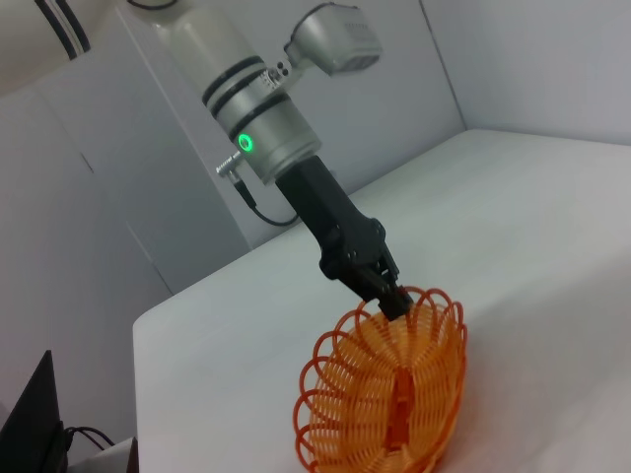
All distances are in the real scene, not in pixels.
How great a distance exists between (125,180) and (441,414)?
0.952 m

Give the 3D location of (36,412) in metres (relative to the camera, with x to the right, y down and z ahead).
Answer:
(-0.415, 0.254, 0.878)

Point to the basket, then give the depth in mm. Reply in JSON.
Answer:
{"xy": [385, 399], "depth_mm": 434}

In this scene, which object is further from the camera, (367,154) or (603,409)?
(367,154)

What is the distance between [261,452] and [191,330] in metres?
0.292

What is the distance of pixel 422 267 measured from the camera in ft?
1.997

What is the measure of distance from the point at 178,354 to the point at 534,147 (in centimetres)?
50.0

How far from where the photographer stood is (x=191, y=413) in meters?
0.562

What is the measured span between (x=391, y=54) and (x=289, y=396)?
547mm

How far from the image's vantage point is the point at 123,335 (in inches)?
50.74

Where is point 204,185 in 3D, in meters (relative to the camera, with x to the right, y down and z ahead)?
(-0.242, -0.108, 1.232)

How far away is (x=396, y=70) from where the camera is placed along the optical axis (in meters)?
0.873

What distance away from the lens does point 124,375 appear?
4.321 feet

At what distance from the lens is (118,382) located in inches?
51.87

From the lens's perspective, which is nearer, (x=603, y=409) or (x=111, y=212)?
(x=603, y=409)

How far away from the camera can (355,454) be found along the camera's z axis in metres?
0.407

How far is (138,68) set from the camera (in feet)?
3.700

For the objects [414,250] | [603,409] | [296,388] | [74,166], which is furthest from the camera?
[74,166]
